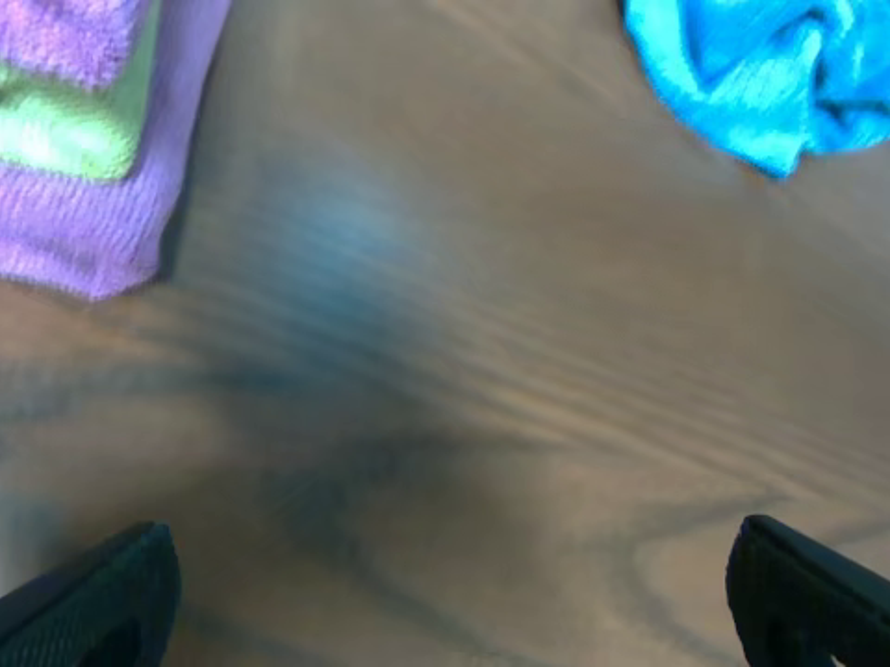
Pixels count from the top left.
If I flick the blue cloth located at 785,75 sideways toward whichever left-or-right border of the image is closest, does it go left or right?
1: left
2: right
2
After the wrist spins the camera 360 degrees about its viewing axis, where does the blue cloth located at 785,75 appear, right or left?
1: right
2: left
1
